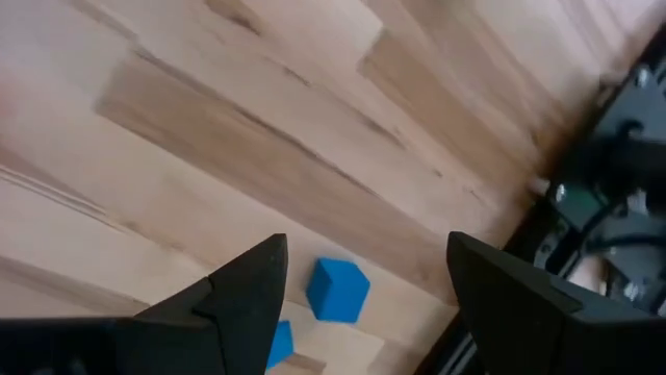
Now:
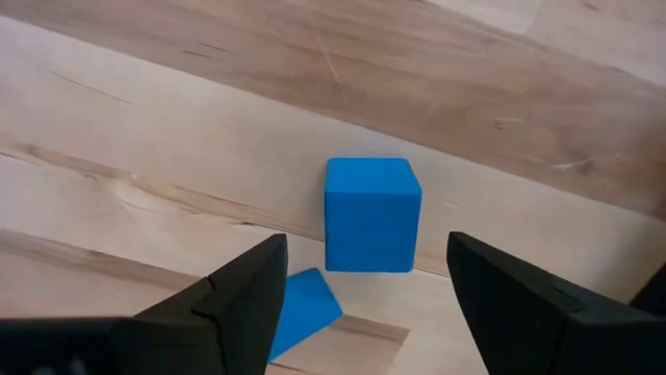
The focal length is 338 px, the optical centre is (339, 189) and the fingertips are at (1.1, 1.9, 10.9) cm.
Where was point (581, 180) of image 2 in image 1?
[423, 282]
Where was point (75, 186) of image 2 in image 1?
[155, 252]
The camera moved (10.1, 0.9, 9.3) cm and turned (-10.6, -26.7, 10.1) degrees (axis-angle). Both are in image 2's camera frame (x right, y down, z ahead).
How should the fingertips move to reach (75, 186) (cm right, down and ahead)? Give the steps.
Match in image 1: (155, 252)
Lens distortion: small
Without the rotation = (155, 252) rotated by (10.6, 26.7, -10.1) degrees = (336, 199)
Parallax in x = 336 - 75 = 261 px
Pixels from centre = 336 - 339 = -3 px
Depth = (focal length * move right - pixels from centre * move ahead) / parallax = (338 * 10.1 - (-3) * 9.3) / 261 = (3413.8 - (-27.9)) / 261 = 3441.7 / 261 = 13.2 cm
Right of the camera ≈ -10.5 cm
Down from the camera ≈ -0.1 cm
Offset = (right, down, depth) - fingertips = (-10.5, -0.1, 13.2) - (1.1, 1.9, 10.9) = (-11.6, -2.0, 2.3) cm
Between the fingers? no
